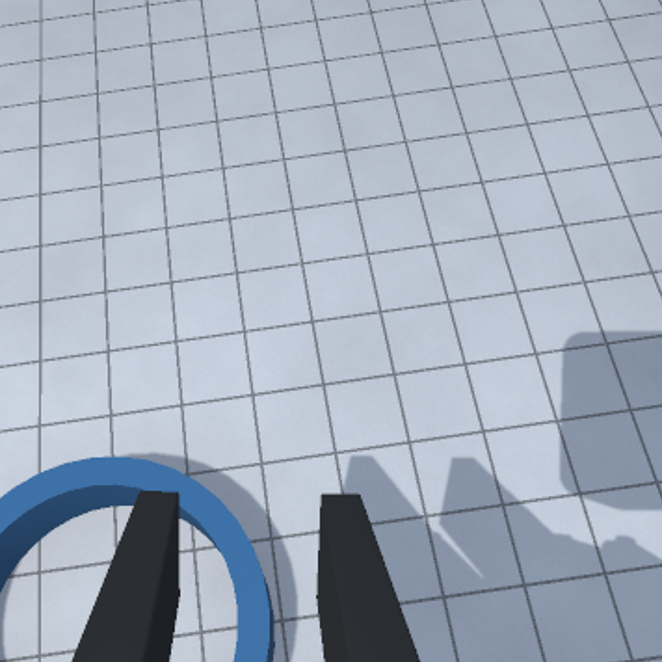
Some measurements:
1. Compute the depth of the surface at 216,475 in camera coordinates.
about 249 mm
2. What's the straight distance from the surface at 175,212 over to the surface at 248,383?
about 75 mm
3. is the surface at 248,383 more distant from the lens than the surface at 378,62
nope
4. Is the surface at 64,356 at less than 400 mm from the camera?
yep
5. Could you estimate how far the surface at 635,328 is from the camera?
about 273 mm
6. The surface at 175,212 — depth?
about 293 mm
